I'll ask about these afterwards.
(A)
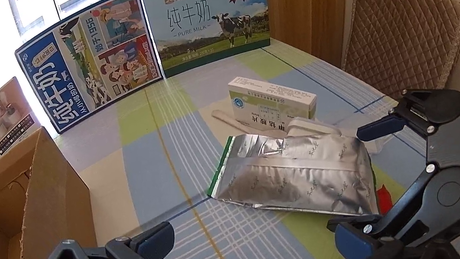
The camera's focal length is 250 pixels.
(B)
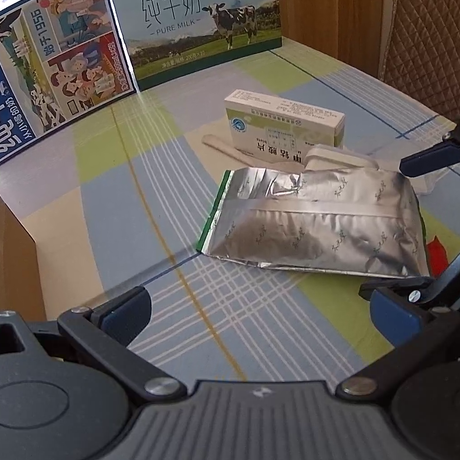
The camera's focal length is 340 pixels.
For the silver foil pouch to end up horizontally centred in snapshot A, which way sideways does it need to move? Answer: Left
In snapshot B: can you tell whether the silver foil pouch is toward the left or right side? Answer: Right
